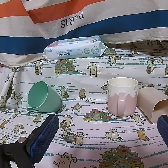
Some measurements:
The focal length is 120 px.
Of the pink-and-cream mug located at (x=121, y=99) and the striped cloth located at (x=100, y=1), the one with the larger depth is the striped cloth.
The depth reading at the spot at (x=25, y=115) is 33.9 centimeters.
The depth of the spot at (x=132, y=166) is 14.7 centimeters.
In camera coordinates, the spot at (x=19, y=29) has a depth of 34.0 centimeters.
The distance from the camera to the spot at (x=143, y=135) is 21.1 centimeters.
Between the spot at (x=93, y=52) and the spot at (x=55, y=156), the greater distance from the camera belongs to the spot at (x=93, y=52).
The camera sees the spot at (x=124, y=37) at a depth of 39.0 centimeters.
